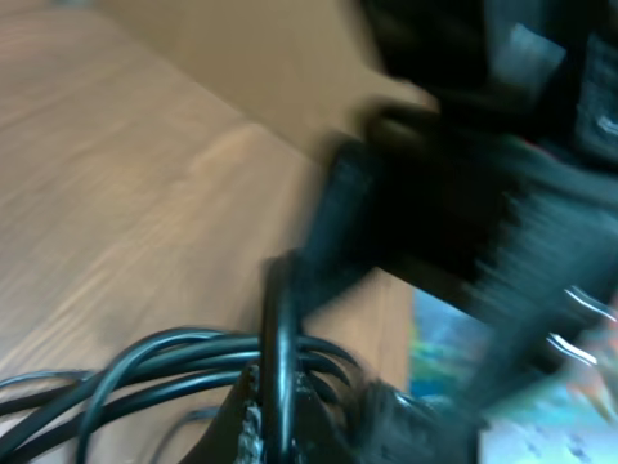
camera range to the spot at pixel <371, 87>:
28.9 inches
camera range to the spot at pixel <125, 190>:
21.1 inches
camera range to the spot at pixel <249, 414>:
2.6 inches
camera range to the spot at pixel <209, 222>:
22.9 inches
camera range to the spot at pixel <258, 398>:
2.9 inches
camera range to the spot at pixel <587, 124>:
4.8 inches
